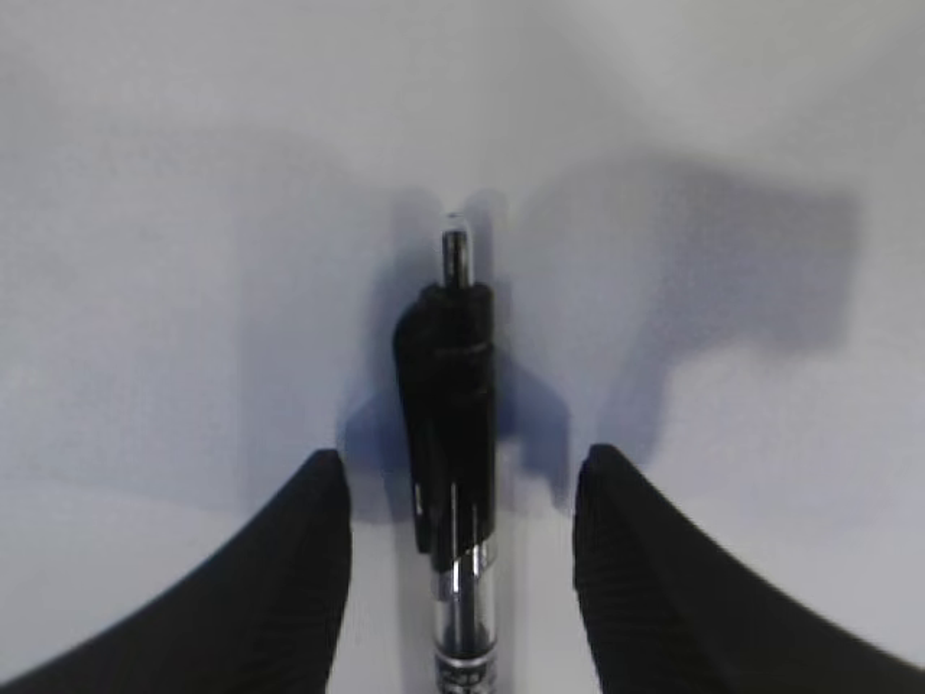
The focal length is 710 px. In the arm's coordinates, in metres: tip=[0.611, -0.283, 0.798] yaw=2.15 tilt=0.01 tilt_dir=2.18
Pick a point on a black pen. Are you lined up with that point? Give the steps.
Black pen: at (444, 350)
Going straight down, the gripper lands at: (458, 468)
Gap right in the image ≈ -0.002 m
Gap up in the image ≈ 0.025 m
Image right, in the arm's axes = (cos(yaw), sin(yaw)) = (cos(2.15), sin(2.15)) = (-0.547, 0.837)
Image up, in the arm's axes = (-sin(yaw), cos(yaw)) = (-0.837, -0.547)
Move = gap right × image right + gap up × image up = -0.002 × (-0.547, 0.837) + 0.025 × (-0.837, -0.547) = (-0.020, -0.015) m
Target = tip + move = (0.611, -0.283) + (-0.020, -0.015) = (0.591, -0.298) m
Distance to move = √((-0.020)² + (-0.015)²) = 0.025 m
Lined up (within 0.02 m)? 0.025 ≥ 0.02, so no
